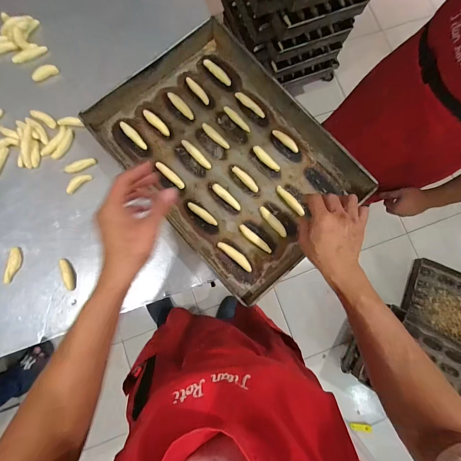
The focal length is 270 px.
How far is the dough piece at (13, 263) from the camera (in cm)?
52.9
